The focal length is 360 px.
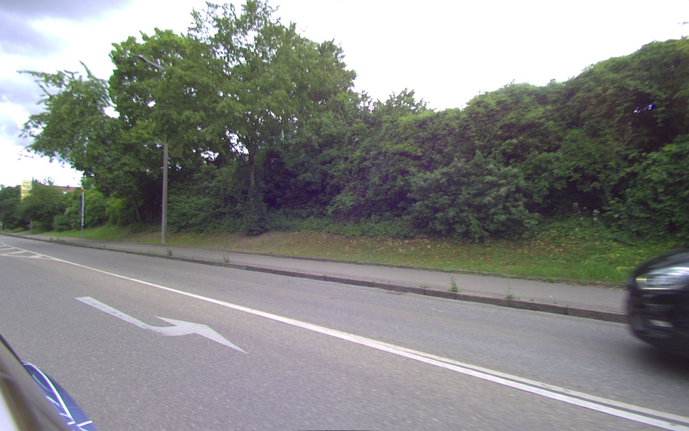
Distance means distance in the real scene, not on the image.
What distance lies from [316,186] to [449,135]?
7.28m

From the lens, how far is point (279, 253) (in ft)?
50.5

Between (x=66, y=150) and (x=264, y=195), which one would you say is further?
(x=66, y=150)

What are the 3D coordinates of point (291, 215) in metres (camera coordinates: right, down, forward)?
(-2.57, 0.06, 19.22)

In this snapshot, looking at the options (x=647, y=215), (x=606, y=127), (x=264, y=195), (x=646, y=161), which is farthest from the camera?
(x=264, y=195)

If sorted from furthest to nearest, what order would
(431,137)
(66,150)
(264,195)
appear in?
1. (66,150)
2. (264,195)
3. (431,137)

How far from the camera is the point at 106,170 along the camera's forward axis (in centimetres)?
2475

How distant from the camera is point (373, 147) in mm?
15476

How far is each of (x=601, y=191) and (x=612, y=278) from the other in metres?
3.79

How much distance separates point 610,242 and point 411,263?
533 centimetres

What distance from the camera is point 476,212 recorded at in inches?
463

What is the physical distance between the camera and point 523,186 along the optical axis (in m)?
10.5

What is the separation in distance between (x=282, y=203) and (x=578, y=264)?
14.5 m

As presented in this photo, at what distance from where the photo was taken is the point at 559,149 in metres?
11.4

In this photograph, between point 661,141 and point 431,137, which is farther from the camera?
point 431,137

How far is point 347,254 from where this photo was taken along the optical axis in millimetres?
13748

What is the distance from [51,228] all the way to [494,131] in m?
58.2

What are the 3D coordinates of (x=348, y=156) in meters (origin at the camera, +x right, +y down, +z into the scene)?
(0.43, -2.66, 16.81)

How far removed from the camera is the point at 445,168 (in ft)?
42.6

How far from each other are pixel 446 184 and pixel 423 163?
173 centimetres

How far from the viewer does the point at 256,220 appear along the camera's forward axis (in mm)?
18618

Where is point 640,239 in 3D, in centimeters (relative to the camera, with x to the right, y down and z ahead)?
(777, 64, 922)

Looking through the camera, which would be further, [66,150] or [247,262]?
[66,150]
